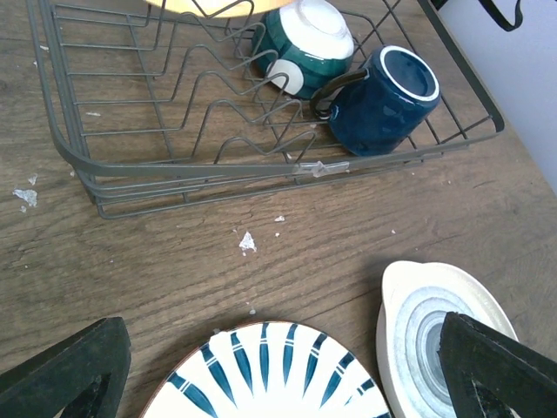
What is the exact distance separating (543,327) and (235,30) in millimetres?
536

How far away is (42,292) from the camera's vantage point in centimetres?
21.6

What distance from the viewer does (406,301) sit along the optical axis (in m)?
0.33

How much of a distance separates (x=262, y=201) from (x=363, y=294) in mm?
132

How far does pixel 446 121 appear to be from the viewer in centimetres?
54.1

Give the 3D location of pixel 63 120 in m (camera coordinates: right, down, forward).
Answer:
(-0.174, -0.073, 0.269)

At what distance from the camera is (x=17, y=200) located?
0.23 meters

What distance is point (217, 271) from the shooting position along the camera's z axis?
0.27 meters

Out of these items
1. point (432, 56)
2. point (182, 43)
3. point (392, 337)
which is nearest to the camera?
point (392, 337)

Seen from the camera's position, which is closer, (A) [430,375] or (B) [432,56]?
(A) [430,375]

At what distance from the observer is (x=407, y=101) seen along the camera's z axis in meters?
0.31

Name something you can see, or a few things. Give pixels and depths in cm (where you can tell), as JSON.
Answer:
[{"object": "dark blue mug", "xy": [383, 100], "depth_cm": 32.0}, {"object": "small bowl", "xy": [309, 39], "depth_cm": 33.9}, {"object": "pale plate", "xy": [435, 335]}]

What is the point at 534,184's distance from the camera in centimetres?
59.2

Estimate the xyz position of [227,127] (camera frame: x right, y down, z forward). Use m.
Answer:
(-0.054, -0.084, 0.339)

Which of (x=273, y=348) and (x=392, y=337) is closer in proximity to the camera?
(x=273, y=348)

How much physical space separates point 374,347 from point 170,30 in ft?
1.25

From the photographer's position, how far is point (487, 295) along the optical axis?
372 millimetres

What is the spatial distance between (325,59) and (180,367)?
0.31 m
